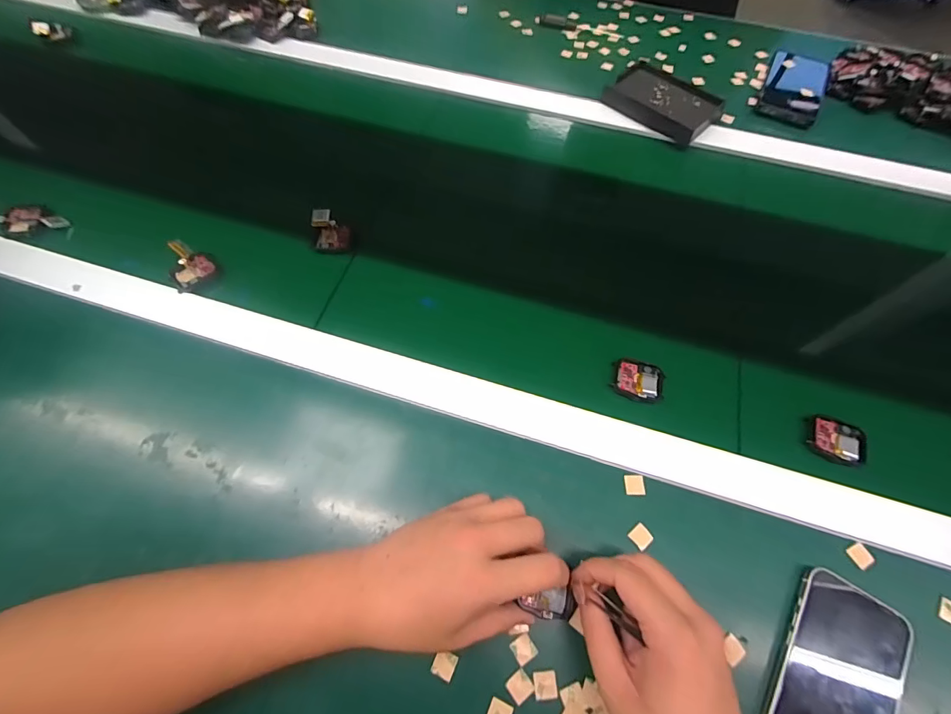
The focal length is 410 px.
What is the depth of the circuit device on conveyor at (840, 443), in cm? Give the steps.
Opposite edges: (807, 432), (866, 451)
Physical size ≈ 5.5 cm
Apparent size = √((866 - 807)² + (451 - 432)²) = 62 px
Depth = focal length × physical size / apparent size = 410 × 5.5 / 62 = 36.4 cm
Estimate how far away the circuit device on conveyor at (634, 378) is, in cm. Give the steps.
Opposite edges: (613, 376), (663, 385)
Physical size ≈ 4.7 cm
Apparent size = √((663 - 613)² + (385 - 376)²) = 51 px
Depth = focal length × physical size / apparent size = 410 × 4.7 / 51 = 37.8 cm
